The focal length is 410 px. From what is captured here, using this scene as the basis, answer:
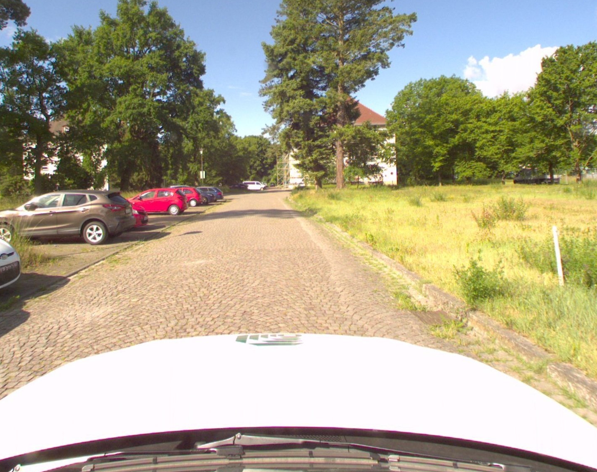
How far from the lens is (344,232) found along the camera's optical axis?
40.8 feet

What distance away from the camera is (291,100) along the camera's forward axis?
1615 inches

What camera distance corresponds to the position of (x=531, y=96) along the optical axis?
37.4 meters

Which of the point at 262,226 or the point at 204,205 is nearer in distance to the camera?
the point at 262,226

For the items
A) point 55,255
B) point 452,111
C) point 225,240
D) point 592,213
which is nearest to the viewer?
point 55,255

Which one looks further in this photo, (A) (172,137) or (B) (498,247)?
(A) (172,137)

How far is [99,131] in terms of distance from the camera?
1535 inches

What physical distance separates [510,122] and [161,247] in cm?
3815

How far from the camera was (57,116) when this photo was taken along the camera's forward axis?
4337cm

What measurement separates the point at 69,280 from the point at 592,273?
788 centimetres

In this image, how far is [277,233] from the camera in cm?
1254

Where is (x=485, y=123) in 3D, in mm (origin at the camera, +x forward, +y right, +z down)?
(43973, 19696, -11952)

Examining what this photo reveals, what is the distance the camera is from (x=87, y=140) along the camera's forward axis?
38755 mm

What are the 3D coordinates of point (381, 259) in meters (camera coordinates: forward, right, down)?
(8.26, 1.58, 0.42)

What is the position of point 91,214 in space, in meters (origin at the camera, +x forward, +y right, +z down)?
(11.23, -6.01, -0.59)

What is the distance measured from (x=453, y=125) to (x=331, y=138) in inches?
602

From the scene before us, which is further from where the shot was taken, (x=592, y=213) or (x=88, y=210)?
(x=592, y=213)

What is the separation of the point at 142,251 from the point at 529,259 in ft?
26.8

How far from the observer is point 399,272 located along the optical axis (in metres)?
7.23

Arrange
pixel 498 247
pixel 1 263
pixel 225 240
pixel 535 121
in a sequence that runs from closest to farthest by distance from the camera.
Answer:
pixel 1 263 → pixel 498 247 → pixel 225 240 → pixel 535 121

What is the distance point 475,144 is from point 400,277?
45.9 meters

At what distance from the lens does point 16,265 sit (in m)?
6.22

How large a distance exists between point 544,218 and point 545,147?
2212 centimetres
